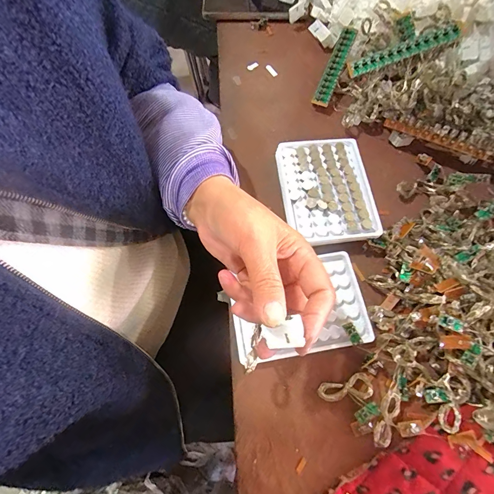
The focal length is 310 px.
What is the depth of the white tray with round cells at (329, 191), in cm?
35.2
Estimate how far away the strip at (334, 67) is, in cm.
41.6
